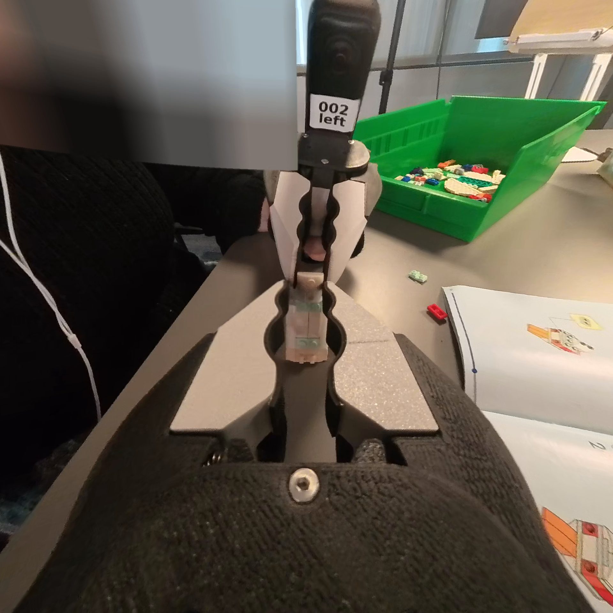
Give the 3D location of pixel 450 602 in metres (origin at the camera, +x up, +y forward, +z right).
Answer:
(-0.043, 0.037, 0.021)

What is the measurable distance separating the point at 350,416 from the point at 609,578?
0.15 meters

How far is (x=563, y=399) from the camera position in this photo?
0.16 meters

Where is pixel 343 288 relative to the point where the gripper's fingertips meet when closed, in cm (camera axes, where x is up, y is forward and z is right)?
(0.4, 10.8, 3.8)

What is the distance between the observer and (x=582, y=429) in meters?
0.15

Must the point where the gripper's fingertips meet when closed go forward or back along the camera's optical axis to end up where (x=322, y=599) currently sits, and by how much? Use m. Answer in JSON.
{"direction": "back", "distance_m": 0.116}

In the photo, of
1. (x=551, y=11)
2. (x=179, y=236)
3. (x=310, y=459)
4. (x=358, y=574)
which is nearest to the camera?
(x=358, y=574)

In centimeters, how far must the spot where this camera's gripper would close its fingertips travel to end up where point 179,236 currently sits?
36.7

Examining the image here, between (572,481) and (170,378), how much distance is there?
0.639 ft

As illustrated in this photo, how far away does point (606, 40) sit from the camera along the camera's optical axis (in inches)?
14.55

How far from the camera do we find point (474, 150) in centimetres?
47.1

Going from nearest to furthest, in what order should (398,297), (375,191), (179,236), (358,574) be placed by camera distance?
(358,574)
(375,191)
(398,297)
(179,236)

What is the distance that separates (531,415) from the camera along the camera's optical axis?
6.35 inches

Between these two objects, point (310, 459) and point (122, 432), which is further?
point (310, 459)

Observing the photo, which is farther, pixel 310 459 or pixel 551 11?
pixel 551 11

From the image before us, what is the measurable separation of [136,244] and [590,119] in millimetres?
578

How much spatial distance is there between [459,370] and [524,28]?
0.76 metres

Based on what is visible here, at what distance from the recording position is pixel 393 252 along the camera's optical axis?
30.3 cm

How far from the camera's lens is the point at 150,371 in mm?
204

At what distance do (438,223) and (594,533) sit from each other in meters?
0.29

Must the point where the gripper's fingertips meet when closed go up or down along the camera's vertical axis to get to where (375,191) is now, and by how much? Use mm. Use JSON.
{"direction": "up", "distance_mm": 76}

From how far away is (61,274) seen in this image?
0.638 feet

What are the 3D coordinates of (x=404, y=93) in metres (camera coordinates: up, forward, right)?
(1.911, 2.309, 0.879)

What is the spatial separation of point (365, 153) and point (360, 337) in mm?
188

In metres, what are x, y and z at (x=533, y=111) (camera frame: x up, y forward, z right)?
(0.299, 0.394, 0.348)

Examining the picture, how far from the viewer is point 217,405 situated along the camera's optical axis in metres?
0.07

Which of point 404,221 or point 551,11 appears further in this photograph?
point 551,11
